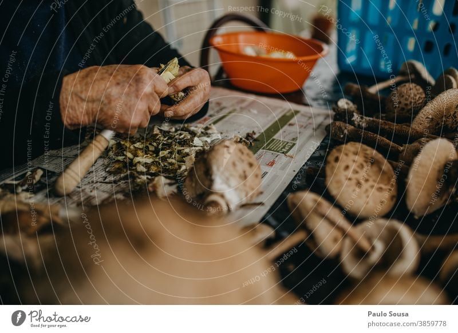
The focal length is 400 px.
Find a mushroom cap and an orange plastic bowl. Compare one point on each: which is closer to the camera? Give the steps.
Mushroom cap: pixel (394, 292), depth ≈ 48.2 cm
Orange plastic bowl: pixel (267, 66), depth ≈ 81.1 cm
Depths: 48.2 < 81.1
Closer: mushroom cap
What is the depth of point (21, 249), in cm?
49.6
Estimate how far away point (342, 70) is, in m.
1.105
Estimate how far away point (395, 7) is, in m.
0.940
